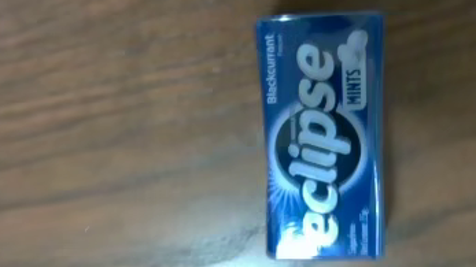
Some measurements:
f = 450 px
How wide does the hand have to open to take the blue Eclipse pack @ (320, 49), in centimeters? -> 3.5 centimeters
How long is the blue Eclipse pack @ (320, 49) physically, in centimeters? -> 7.5 centimeters
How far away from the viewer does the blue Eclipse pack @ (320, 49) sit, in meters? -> 0.132 meters
